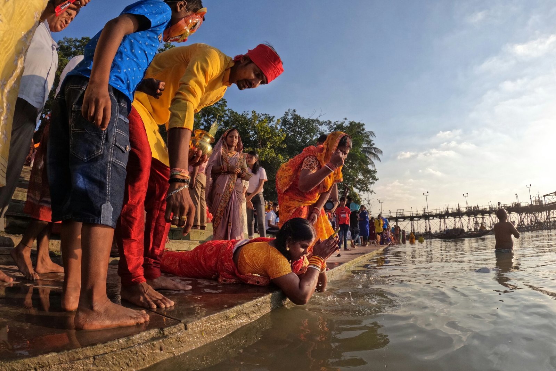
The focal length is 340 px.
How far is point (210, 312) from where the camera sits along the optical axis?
66.9 inches

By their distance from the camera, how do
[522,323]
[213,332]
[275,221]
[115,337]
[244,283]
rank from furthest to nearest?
[275,221], [244,283], [522,323], [213,332], [115,337]

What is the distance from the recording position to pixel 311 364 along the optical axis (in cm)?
139

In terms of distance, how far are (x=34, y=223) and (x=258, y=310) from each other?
182 centimetres

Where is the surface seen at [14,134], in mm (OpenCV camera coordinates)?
(-1775, -343, 2268)

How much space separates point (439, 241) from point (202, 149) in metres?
31.1

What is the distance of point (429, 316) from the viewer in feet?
7.12

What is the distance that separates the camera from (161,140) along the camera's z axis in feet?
7.04

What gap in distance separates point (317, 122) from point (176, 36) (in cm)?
2422

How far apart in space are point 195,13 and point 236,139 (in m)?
3.00

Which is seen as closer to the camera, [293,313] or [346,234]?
[293,313]

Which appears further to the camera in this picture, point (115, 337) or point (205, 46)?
point (205, 46)

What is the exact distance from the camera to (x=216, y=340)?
167 centimetres

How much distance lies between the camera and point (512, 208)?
178ft

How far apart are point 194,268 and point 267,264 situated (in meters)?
0.85

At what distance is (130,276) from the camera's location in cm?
182

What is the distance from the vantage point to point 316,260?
2787 mm

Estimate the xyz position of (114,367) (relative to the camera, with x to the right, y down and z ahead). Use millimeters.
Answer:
(-581, 646, 1199)

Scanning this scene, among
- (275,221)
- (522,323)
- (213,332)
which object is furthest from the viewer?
(275,221)

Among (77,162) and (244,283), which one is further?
(244,283)

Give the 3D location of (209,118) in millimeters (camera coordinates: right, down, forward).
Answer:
(-3468, -3388, 17125)

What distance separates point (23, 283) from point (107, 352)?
1480 mm

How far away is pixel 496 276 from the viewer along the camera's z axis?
4.00 metres
